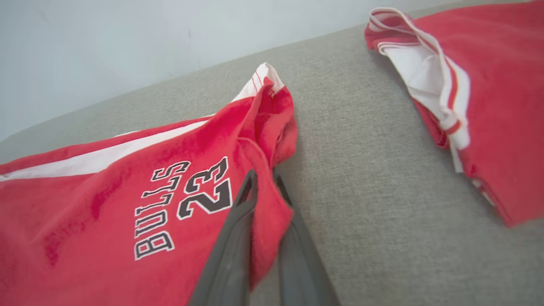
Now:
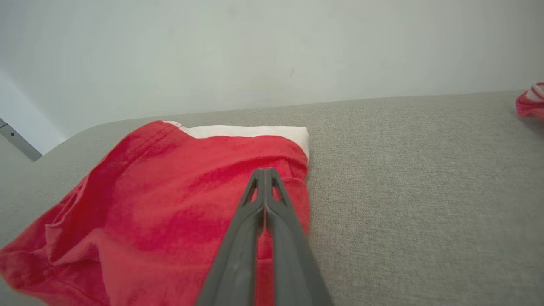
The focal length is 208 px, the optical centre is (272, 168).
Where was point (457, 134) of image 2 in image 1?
[305, 85]
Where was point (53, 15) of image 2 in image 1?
out of view
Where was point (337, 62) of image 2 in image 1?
[228, 15]
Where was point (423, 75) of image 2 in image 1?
[317, 14]
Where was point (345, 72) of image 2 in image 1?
[240, 25]
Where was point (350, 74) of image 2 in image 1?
[246, 26]
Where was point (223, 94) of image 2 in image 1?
[125, 73]
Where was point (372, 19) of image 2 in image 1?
out of view
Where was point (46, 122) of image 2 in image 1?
out of view
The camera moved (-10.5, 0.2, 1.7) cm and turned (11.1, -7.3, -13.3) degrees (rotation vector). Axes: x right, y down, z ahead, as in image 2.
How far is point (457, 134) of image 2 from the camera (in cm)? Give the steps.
In image 1: (305, 85)
Lens distortion: small
Without the rotation = (305, 85) rotated by (-11.1, 7.3, 13.3) degrees = (344, 139)
Parallax in x = 344 - 457 = -113 px
Pixels from centre = 344 - 272 = 72 px
Depth = (focal length · move right - pixels from centre · move ahead) / parallax = (208 · (-10.5) - 72 · 1.7) / (-113) = (-2184 - 122.4) / (-113) = -2306.4 / (-113) = 20.4 cm
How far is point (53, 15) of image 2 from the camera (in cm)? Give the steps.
In image 1: out of view, so can't triangulate
Depth ≈ 52.7 cm
